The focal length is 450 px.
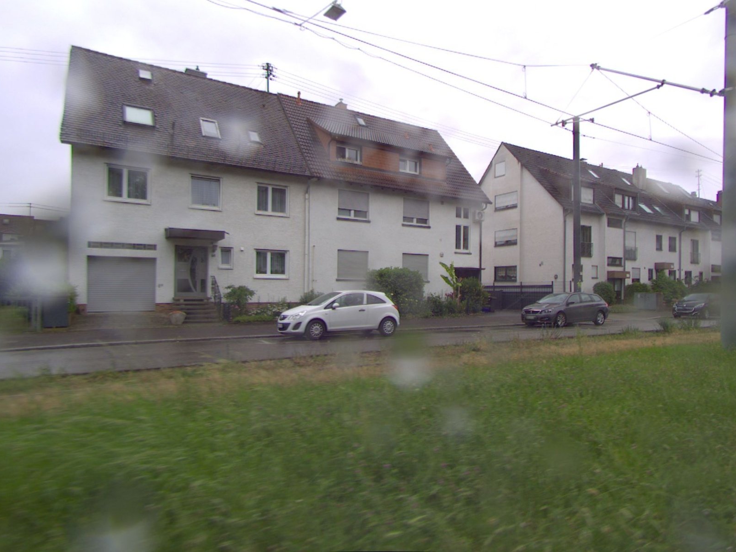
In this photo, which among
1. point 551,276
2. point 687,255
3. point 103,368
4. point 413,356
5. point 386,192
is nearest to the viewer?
point 413,356

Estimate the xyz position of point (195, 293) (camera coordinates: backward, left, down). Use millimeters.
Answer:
(-18868, 7080, 711)

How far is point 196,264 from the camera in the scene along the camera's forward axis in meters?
19.6

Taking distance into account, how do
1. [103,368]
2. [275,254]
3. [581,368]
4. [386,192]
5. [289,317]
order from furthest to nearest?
1. [386,192]
2. [275,254]
3. [103,368]
4. [289,317]
5. [581,368]

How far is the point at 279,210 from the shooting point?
69.4 feet

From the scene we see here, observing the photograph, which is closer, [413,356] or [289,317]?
[413,356]

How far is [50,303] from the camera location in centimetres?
1454

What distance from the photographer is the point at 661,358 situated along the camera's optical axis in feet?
25.2

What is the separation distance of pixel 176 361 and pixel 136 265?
408cm

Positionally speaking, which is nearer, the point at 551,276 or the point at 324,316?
the point at 324,316

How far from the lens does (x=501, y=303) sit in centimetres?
3168

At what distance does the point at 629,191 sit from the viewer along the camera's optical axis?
35886 millimetres

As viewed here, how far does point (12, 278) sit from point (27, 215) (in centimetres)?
7972

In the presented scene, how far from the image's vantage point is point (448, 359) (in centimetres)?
839

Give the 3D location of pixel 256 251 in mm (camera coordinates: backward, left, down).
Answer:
(-20976, 5072, -1060)

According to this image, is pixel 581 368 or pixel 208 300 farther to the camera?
pixel 208 300

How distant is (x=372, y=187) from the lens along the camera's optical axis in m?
23.5

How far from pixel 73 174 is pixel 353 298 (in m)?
11.7

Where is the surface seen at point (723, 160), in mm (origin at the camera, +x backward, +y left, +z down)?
(-8427, -6796, -2126)

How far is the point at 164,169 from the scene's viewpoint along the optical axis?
18.7 m

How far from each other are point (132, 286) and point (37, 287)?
367 cm

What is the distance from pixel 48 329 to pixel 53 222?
271ft

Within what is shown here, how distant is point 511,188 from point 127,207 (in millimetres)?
26734
